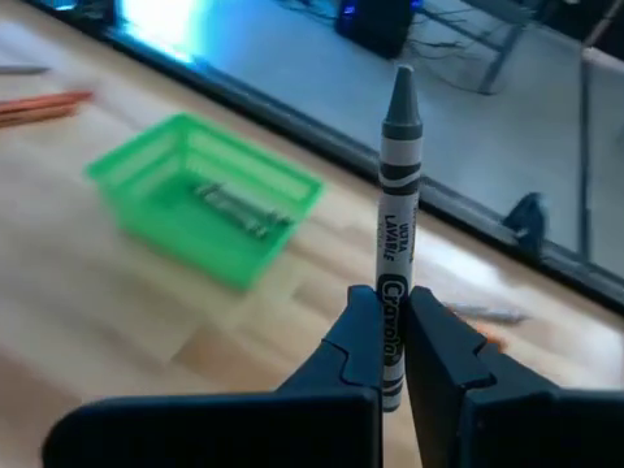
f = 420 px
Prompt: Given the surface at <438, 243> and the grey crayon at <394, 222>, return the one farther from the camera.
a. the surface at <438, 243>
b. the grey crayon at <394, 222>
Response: a. the surface at <438, 243>

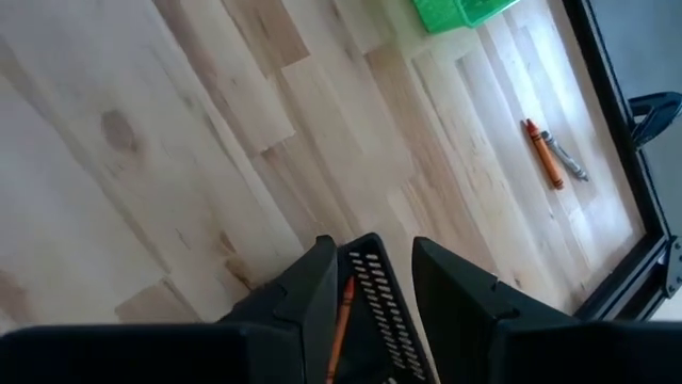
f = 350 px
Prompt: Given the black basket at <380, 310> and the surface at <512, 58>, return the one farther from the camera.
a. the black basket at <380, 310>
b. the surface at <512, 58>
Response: b. the surface at <512, 58>

